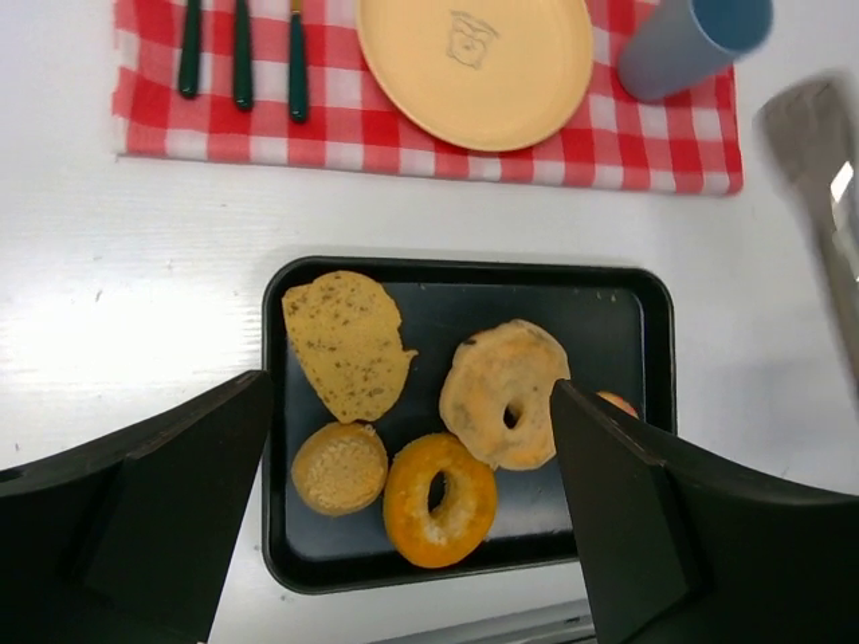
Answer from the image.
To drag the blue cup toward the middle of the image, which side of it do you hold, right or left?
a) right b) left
b)

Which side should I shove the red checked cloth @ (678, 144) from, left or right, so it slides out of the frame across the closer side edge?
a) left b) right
a)

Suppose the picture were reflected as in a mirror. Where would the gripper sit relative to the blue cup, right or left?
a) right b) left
a)

